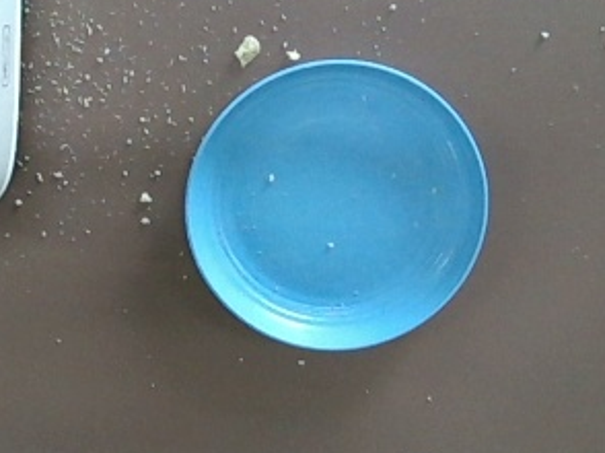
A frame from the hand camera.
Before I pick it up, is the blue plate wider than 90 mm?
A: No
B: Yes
B
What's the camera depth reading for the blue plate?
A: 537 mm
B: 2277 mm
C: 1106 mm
A
